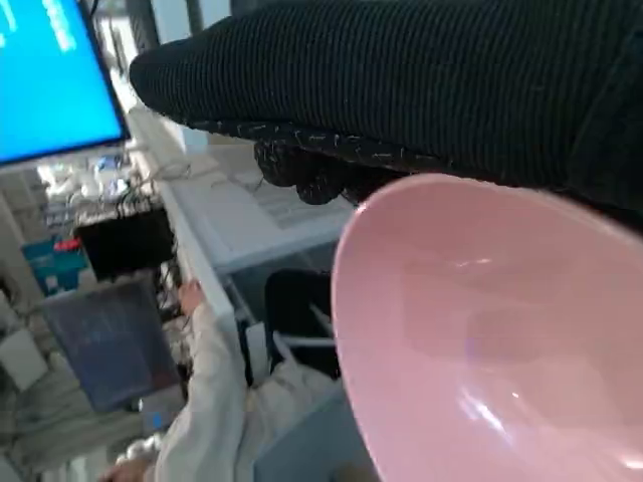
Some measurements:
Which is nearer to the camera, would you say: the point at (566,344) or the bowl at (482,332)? The point at (566,344).
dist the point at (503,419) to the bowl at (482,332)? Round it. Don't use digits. Three centimetres.
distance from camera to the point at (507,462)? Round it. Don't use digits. Fourteen centimetres.
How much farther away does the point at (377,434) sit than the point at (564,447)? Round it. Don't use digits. Three centimetres.
